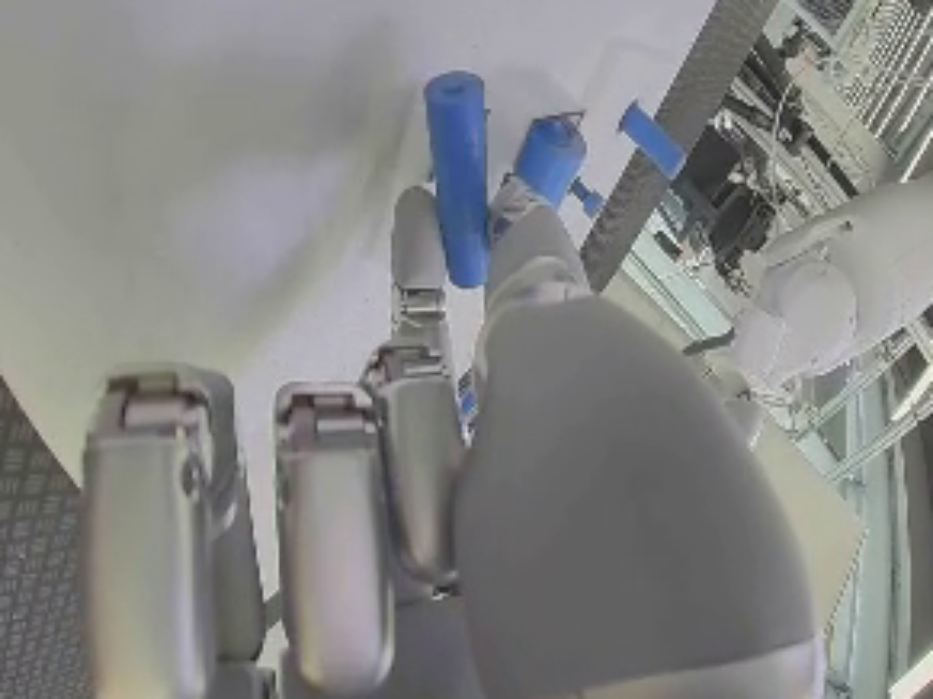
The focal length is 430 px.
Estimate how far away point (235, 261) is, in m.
0.097
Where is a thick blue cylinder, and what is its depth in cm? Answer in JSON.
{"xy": [549, 158], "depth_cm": 14.7}
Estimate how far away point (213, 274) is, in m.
0.093
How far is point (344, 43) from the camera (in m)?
0.085
